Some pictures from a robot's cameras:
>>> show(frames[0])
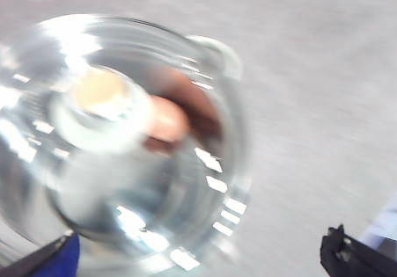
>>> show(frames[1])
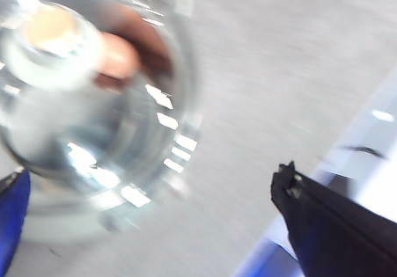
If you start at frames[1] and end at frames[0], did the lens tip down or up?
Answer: Up.
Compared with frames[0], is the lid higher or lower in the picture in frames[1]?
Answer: Higher.
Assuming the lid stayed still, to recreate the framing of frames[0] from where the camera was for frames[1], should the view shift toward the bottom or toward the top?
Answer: Toward the top.
